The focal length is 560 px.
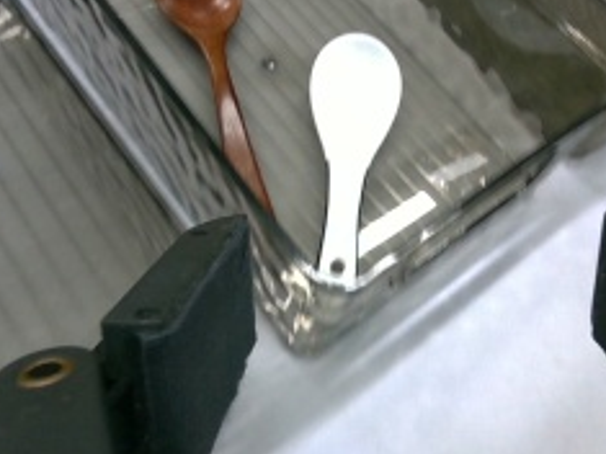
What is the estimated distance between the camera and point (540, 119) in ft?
0.913

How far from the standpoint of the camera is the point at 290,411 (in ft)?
0.688

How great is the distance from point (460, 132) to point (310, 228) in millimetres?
98

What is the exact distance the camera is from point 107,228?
0.762 ft

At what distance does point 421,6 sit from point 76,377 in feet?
0.951

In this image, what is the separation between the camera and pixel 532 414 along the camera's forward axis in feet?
0.716

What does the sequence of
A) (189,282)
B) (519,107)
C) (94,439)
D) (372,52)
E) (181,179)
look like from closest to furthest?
(94,439), (189,282), (181,179), (372,52), (519,107)

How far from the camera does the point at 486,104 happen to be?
284mm

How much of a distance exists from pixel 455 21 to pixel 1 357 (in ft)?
0.831

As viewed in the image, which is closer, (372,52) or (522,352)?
(522,352)

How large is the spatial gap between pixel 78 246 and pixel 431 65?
0.629 ft

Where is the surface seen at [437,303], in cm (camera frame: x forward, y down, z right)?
(23.6, 3.3, 5.8)

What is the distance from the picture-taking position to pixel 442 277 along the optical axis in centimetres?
24.1

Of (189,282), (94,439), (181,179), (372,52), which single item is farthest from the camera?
(372,52)

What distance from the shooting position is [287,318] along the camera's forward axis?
0.200 metres

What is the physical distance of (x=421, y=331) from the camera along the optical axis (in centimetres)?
22.9

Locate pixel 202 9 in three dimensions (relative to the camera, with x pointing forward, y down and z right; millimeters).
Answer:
(269, -103, -46)

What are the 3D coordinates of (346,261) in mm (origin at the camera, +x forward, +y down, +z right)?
(221, 14, 18)

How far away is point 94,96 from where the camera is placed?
0.254 meters

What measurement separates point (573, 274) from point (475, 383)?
0.249 ft

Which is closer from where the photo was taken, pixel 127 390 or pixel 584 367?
pixel 127 390

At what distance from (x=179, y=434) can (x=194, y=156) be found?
122mm

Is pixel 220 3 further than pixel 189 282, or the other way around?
pixel 220 3
